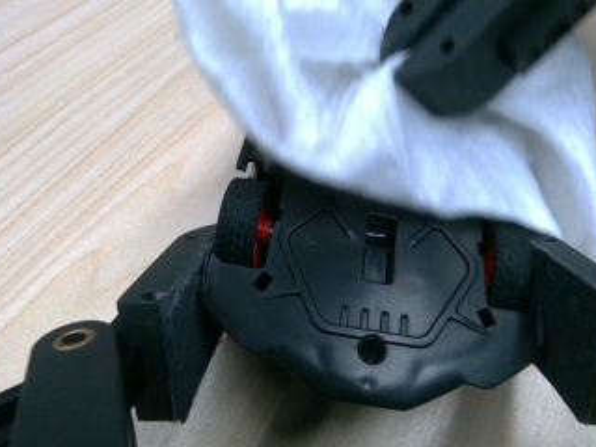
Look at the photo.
Measure the straight-line distance from the black toy car at (371,308) to the surface at (591,364). Reply in plain English.
=> The black toy car at (371,308) and the surface at (591,364) sit about 1.4 in from each other.
depth of the surface at (526,386)
Reply in plain English.
=> The camera is separated from the surface at (526,386) by 3.7 in.
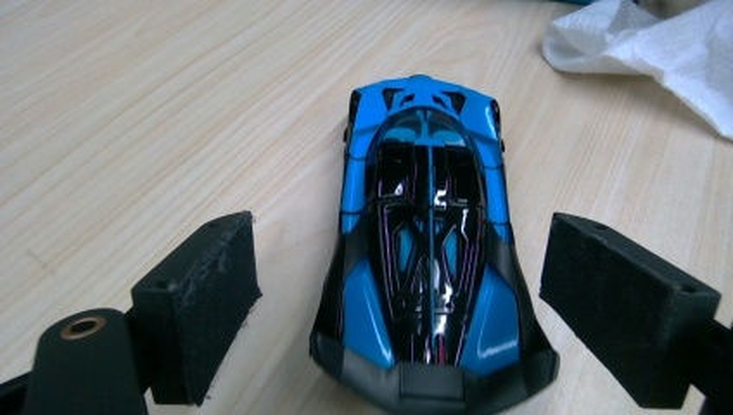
Measure the straight-line distance from the surface at (159,57) to the toy car at (429,234). Reply in plain English.
=> The surface at (159,57) and the toy car at (429,234) sit about 7.8 in from each other.
depth of the surface at (332,44)
Reply in plain English.
=> The camera is separated from the surface at (332,44) by 8.9 in.
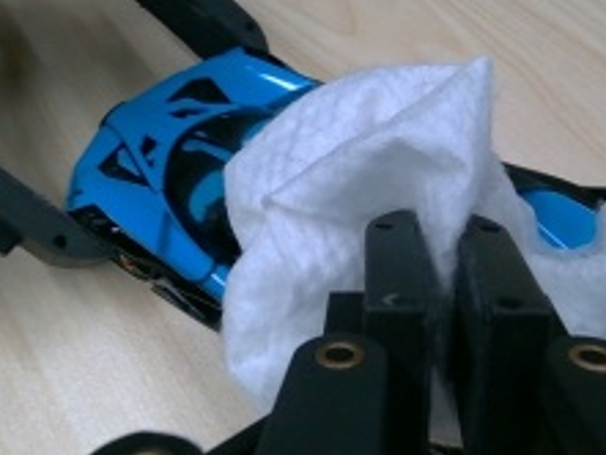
Measure the straight-line distance from the white wet wipe at (382,163) to the surface at (363,341). Reply in plain English.
=> The white wet wipe at (382,163) and the surface at (363,341) sit about 1.2 in from each other.
depth of the surface at (514,228)
Reply in plain English.
=> The camera is separated from the surface at (514,228) by 3.9 in.
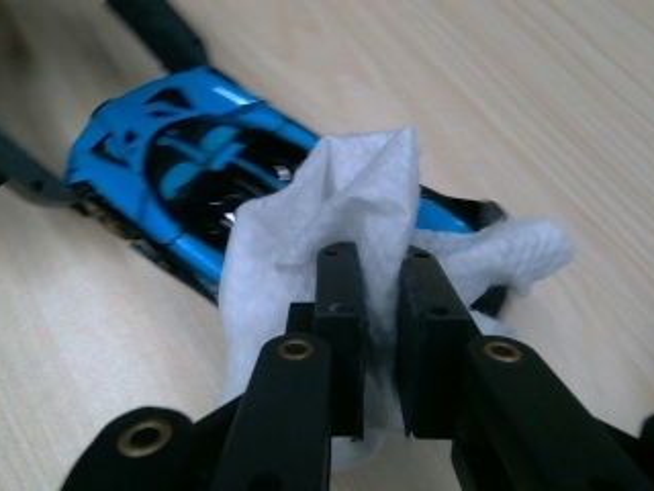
Measure the straight-line distance from the surface at (278,50) to the surface at (56,185). Reply in plain English.
=> The surface at (278,50) and the surface at (56,185) sit about 4.5 in from each other.
depth of the surface at (56,185)
Reply in plain English.
=> The camera is separated from the surface at (56,185) by 5.2 in.
